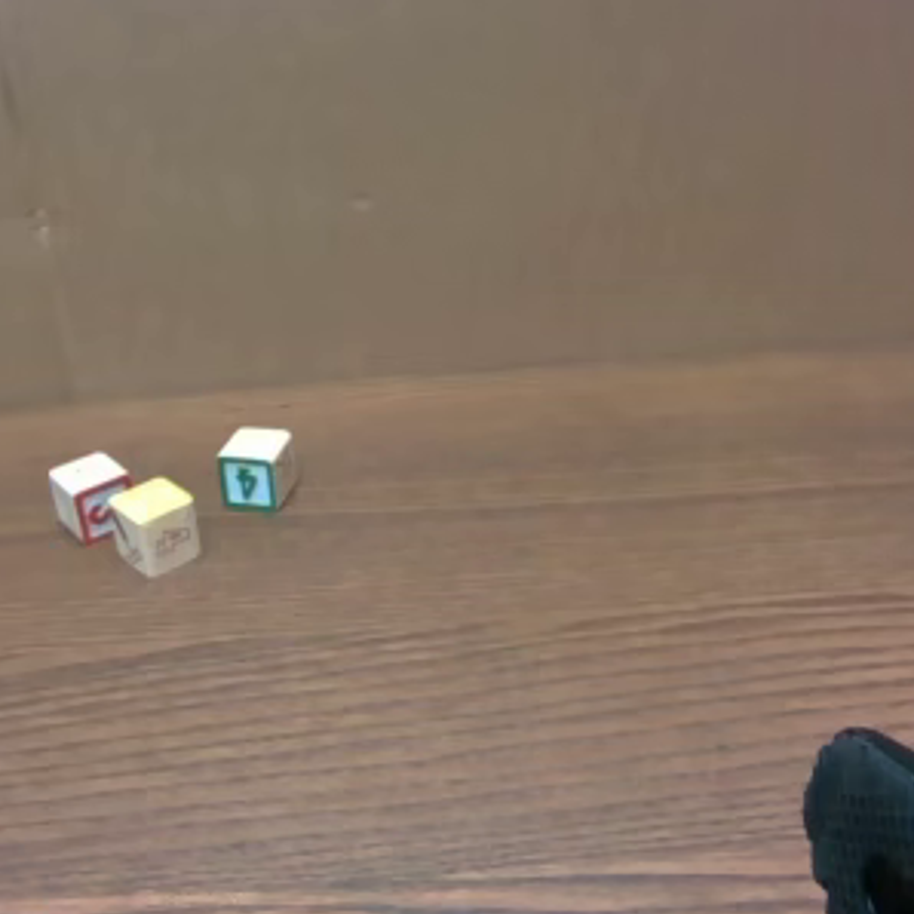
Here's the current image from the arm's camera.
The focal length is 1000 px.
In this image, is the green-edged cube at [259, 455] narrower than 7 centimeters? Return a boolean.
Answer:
true
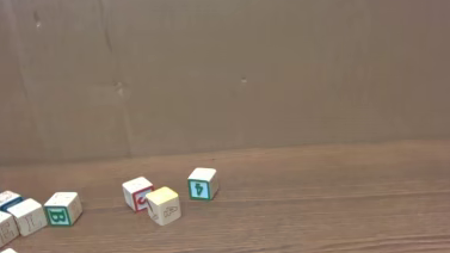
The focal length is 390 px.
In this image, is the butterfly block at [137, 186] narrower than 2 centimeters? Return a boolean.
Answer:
false
